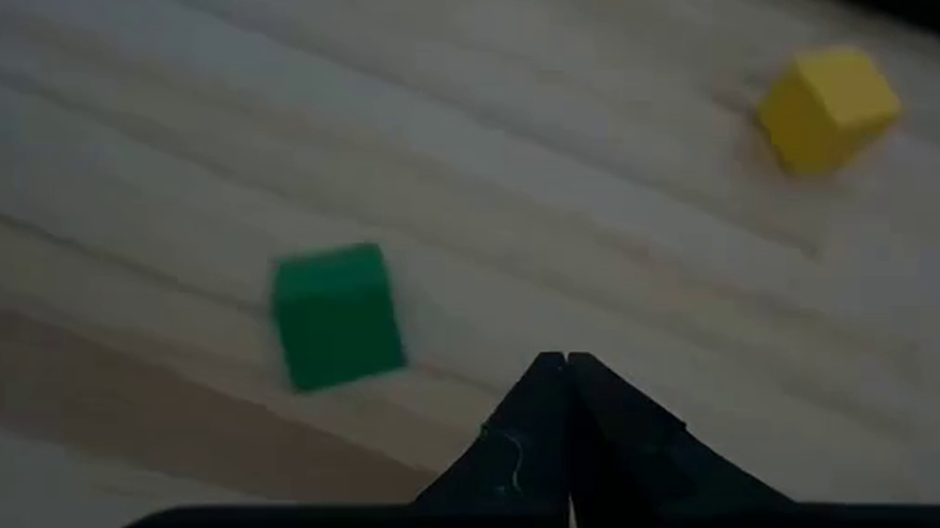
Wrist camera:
Prompt: How wide should I open the fingers to get around the green cube @ (340, 315)?
Response: Looks like 3.2 cm.

Prompt: Distance of the green cube @ (340, 315) from the lens?
Response: The camera is 16.3 cm from the green cube @ (340, 315).

Prompt: Quick one: depth of the yellow cube @ (829, 108)?
Response: Its depth is about 19.5 cm.

